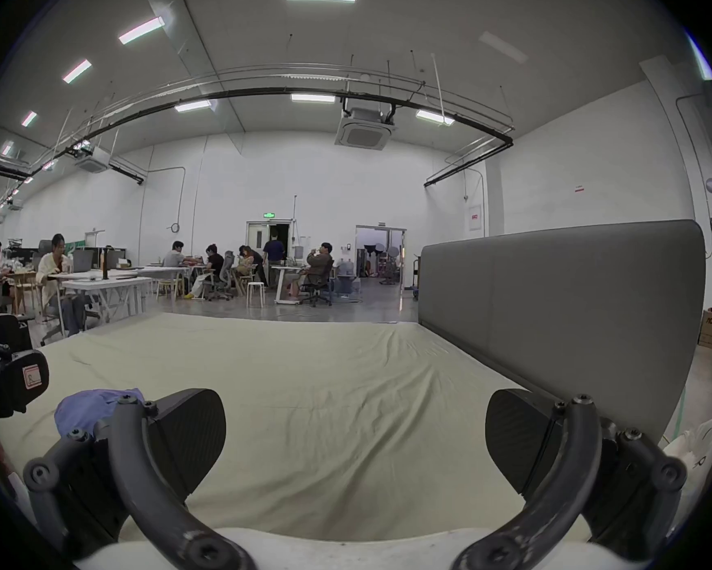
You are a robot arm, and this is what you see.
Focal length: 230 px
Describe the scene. A bed-like surface covered with a wrinkled sheet fills the foreground, with a padded panel standing along its right side and dark gripper parts at the bottom. Behind it is a large, white-walled room where several people sit at tables under ceiling lights.
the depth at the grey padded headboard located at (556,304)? ~0.50 meters
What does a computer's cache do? It keeps frequently used data close at hand so it can be accessed faster.
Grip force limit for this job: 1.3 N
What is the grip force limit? The grip force limit is 1.3 N.
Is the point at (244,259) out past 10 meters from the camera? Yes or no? no
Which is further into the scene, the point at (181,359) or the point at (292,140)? the point at (292,140)
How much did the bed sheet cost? I can't tell what the sheet cost from a photo.
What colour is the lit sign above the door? The lit sign is green.
